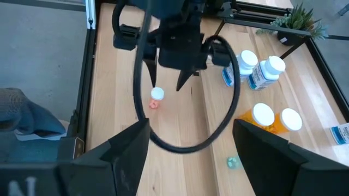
Find the depth of the small pink bottle near 157,98. Answer in centimeters.
Answer: Close to 35.5 cm.
For alignment with the small pink bottle near 157,98, is a left correction of the hand required? (Y/N)
Answer: Y
